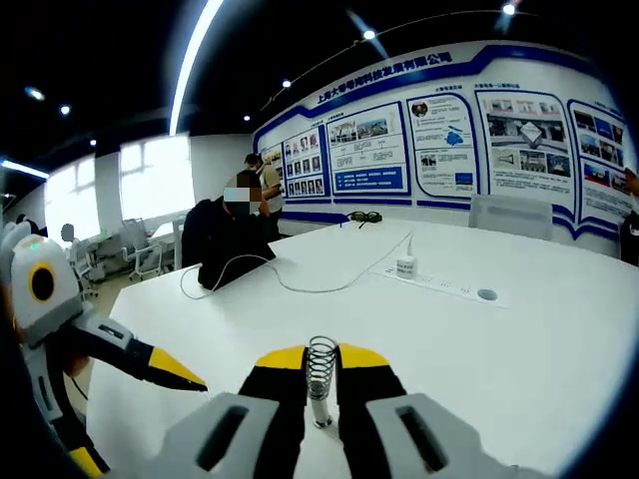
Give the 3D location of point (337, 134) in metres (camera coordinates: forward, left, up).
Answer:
(2.525, -0.199, 1.508)

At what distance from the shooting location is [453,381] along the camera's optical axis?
5.84 inches

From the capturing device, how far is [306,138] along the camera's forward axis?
2998 mm

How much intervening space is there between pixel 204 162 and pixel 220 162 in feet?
1.242

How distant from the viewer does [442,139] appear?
5.216 feet

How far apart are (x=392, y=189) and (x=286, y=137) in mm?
2262

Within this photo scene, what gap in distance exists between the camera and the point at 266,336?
0.260m

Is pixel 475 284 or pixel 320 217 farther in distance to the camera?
pixel 320 217

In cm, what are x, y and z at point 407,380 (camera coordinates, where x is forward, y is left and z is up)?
(16.7, -8.5, -13.5)

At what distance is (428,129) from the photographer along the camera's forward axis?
65.31 inches

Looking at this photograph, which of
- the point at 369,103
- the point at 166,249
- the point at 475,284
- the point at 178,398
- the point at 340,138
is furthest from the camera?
the point at 340,138

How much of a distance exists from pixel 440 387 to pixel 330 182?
9.618ft

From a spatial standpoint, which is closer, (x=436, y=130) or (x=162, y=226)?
(x=436, y=130)

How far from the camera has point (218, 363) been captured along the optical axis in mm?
205

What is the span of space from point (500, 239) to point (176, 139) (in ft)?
16.681

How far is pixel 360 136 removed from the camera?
7.492 ft

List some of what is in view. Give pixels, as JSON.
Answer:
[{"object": "spring", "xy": [319, 364]}]

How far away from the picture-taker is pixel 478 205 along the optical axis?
29.90 inches
